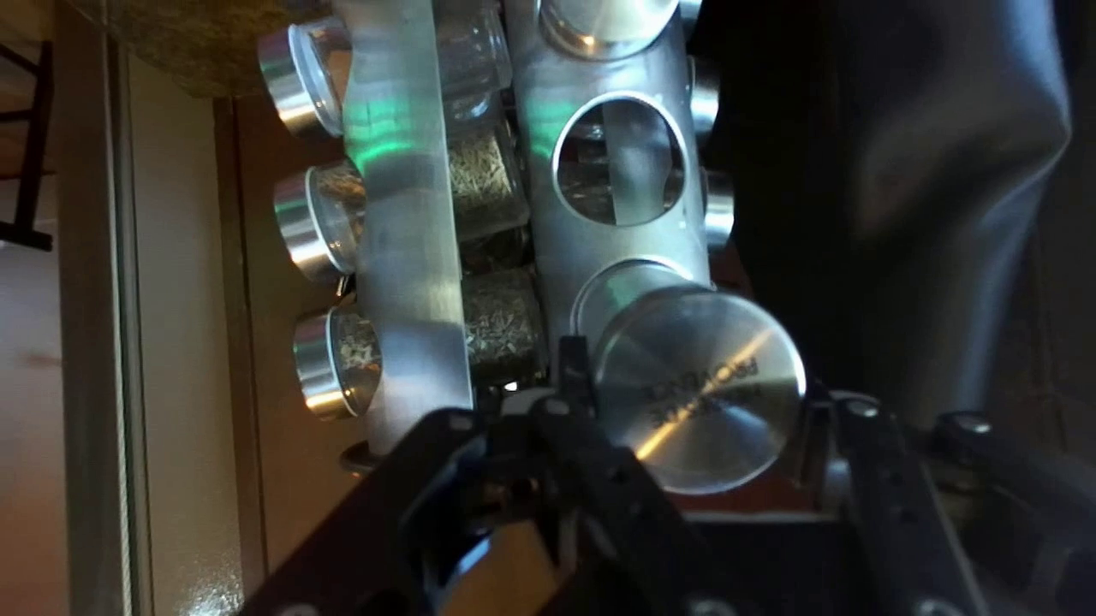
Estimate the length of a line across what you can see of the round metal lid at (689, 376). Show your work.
Actual size ≈ 4.6 cm
Opposite edges: (620, 314), (777, 455)
Size in the image = √((777 - 620)² + (455 - 314)²) = 211 px
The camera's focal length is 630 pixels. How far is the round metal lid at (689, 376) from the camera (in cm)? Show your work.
Distance = focal length × actual size / size in the image = 630 × 4.6 / 211 = 13.7 cm
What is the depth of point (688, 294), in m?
0.138
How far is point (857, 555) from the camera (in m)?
0.083
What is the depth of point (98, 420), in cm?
62.9
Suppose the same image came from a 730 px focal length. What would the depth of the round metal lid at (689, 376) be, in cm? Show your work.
Distance = focal length × actual size / size in the image = 730 × 4.6 / 211 = 15.9 cm
